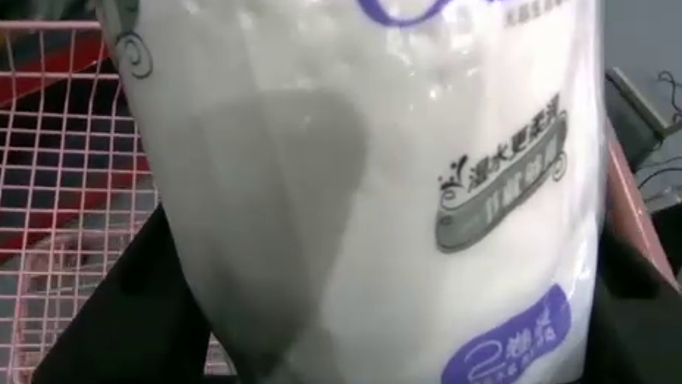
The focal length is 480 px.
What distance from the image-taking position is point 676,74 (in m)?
1.927

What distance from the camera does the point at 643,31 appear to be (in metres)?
1.951

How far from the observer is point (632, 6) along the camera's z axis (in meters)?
1.990

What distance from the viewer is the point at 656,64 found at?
1.904 meters

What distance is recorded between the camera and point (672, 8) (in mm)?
2095

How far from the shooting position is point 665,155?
1.686m

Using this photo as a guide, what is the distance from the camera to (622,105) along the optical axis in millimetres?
1723
